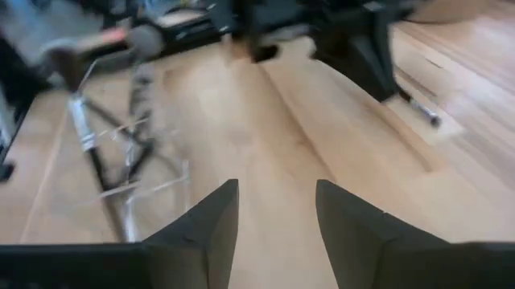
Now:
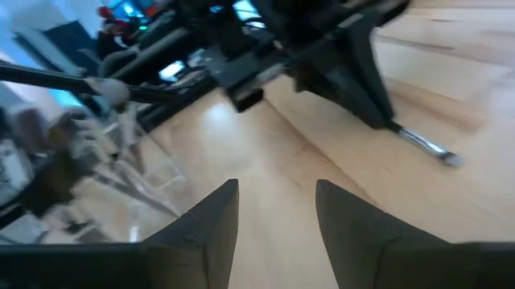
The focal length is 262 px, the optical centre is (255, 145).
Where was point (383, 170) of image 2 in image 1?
[362, 183]
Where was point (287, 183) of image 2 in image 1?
[283, 170]
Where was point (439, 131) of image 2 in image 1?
[408, 164]
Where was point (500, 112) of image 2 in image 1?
[450, 164]
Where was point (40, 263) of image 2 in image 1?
on the gripper
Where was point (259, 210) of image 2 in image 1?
[256, 187]
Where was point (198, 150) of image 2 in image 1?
[195, 108]
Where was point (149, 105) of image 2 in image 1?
hidden
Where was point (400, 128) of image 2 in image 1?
moved
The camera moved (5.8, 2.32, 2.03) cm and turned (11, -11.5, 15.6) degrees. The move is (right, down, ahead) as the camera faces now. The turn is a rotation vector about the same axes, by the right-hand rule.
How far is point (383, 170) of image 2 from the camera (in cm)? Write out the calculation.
Same point in image 1: (362, 183)
Lens distortion: small
Corrected for the turn = (362, 183) rotated by (-11, 11.5, -15.6) degrees = (450, 200)
Shift in x = 450 − 383 = 67 px
Pixels from centre = 450 − 255 = 195 px
Depth = (focal length × move right − pixels from centre × move ahead) ÷ shift = (262 × 5.8 − 195 × 2.03) ÷ 67 = (1519.6 − 395.85) ÷ 67 = 1123.75 ÷ 67 = 16.8 cm
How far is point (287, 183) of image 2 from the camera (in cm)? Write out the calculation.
Same point in image 1: (283, 170)
Lens distortion: small
Corrected for the turn = (283, 170) rotated by (-11, 11.5, -15.6) degrees = (353, 207)
Shift in x = 353 − 287 = 66 px
Pixels from centre = 353 − 255 = 98 px
Depth = (focal length × move right − pixels from centre × move ahead) ÷ shift = (262 × 5.8 − 98 × 2.03) ÷ 66 = (1519.6 − 198.94) ÷ 66 = 1320.66 ÷ 66 = 20.0 cm
